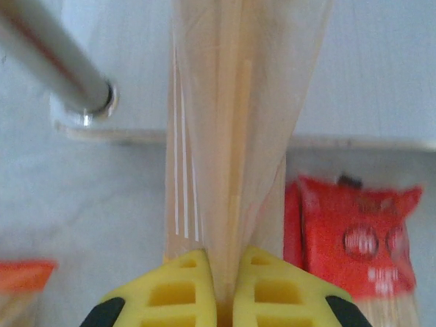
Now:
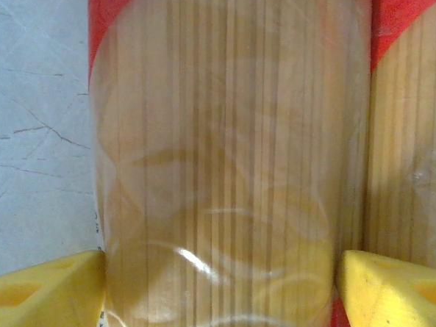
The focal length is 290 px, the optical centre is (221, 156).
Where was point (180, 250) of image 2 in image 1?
out of view
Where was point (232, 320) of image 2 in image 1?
out of view
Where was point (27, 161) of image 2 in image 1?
out of view
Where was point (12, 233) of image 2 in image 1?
out of view
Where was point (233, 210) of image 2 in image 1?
out of view
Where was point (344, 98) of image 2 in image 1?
out of view
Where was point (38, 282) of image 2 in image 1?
on the gripper
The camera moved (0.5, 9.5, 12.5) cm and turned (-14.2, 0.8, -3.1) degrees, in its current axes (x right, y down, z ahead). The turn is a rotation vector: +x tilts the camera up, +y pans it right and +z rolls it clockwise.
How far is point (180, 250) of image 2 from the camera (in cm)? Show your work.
Same point in image 1: out of view, so can't triangulate
Depth: about 7.8 cm
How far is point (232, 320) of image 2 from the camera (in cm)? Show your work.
Same point in image 1: out of view, so can't triangulate
Depth: about 7.8 cm
